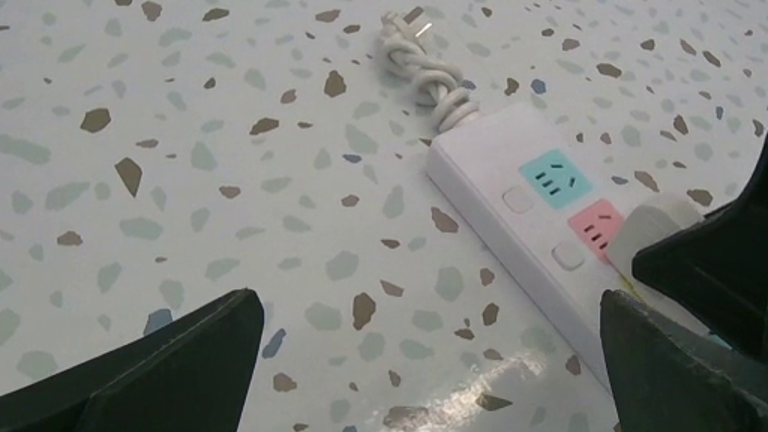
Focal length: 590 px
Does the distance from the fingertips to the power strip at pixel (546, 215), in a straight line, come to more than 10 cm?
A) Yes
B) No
A
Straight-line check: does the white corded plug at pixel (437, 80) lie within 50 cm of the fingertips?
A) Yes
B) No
A
